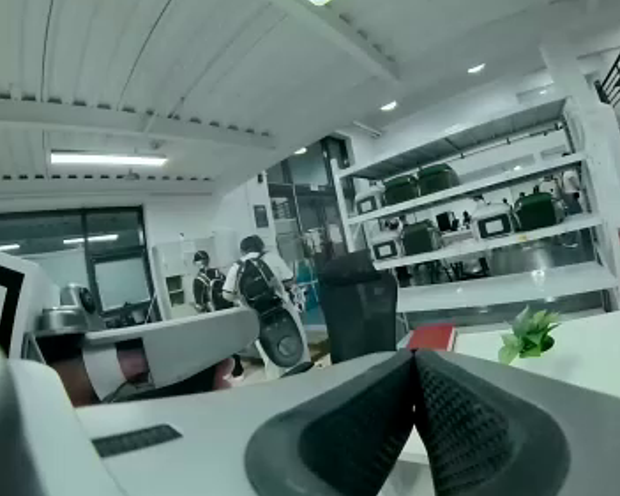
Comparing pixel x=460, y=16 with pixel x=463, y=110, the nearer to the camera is pixel x=460, y=16.
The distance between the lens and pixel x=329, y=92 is two hundred sixty-six centimetres.
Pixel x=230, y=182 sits four hundred seventy-two centimetres from the camera.
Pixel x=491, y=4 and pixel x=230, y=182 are four hundred forty-five centimetres apart.
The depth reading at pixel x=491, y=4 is one hundred twenty-nine centimetres.
